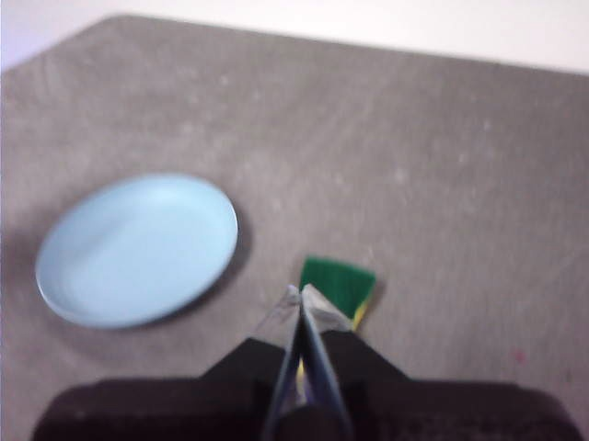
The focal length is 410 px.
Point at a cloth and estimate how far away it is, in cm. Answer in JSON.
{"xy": [339, 282], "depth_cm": 36.9}
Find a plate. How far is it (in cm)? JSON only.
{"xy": [139, 245], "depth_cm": 45.2}
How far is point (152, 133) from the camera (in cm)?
60.4
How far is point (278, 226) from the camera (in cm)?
46.6
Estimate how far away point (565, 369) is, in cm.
33.6
